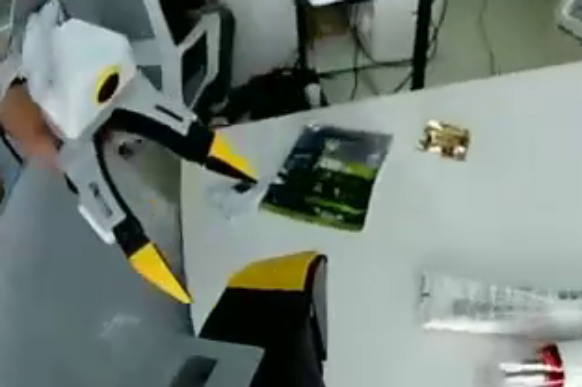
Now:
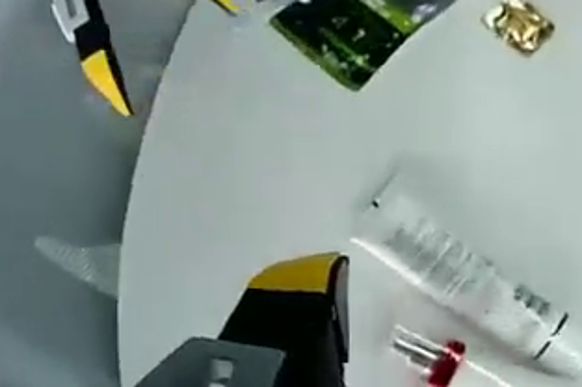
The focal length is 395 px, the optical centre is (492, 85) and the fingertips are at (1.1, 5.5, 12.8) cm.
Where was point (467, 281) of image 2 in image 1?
[522, 309]
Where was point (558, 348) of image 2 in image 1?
out of view
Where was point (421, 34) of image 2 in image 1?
[382, 174]
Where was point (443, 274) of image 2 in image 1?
[503, 312]
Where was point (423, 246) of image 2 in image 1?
[478, 302]
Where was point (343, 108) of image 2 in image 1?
[358, 246]
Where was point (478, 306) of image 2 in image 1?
[540, 319]
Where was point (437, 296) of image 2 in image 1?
[508, 330]
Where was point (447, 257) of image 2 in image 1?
[498, 301]
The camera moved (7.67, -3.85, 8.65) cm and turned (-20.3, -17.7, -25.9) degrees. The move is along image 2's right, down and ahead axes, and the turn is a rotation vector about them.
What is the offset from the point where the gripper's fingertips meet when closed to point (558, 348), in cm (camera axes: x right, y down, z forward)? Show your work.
Match in image 1: out of view, so can't triangulate
Estimated depth ≈ 21.7 cm
Right of the camera ≈ 4.4 cm
Down from the camera ≈ 17.5 cm
Offset = (right, down, depth) - fingertips = (4.4, 17.5, 21.7) - (1.1, 5.5, 12.8) = (3.3, 12.0, 8.9) cm
Between the fingers? no
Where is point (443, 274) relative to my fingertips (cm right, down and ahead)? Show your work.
Match in image 1: (503, 312)
Lens distortion: too large to triangulate
Estimated depth ≈ 23.3 cm
Right of the camera ≈ -3.2 cm
Down from the camera ≈ 12.2 cm
Offset = (right, down, depth) - fingertips = (-3.2, 12.2, 23.3) - (1.1, 5.5, 12.8) = (-4.3, 6.7, 10.5) cm
Between the fingers? no
